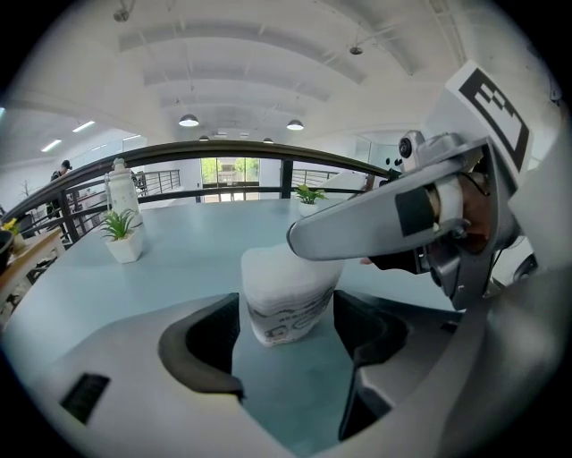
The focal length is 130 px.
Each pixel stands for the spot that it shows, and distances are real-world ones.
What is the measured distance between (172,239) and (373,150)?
6.104m

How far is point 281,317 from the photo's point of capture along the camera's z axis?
79 millimetres

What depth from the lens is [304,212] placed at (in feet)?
1.340

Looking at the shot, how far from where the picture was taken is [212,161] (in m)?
5.393

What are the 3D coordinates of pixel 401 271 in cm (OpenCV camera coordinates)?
(20.9, 7.6, 19.7)

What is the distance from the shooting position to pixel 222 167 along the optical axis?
5.742 meters

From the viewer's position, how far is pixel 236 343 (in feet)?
0.316

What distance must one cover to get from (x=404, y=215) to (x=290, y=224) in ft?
1.003

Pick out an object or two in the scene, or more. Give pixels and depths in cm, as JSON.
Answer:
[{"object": "container", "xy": [288, 300], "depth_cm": 7.5}]

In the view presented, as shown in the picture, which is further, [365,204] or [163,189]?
[163,189]

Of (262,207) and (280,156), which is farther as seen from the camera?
(280,156)

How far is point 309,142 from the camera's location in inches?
193.67

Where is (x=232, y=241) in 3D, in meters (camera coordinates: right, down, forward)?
(-0.106, 0.024, 0.254)

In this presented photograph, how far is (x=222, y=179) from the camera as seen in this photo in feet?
19.739

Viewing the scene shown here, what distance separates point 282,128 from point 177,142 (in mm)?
6288

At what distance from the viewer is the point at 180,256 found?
0.642 feet

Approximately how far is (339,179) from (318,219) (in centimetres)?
273.7
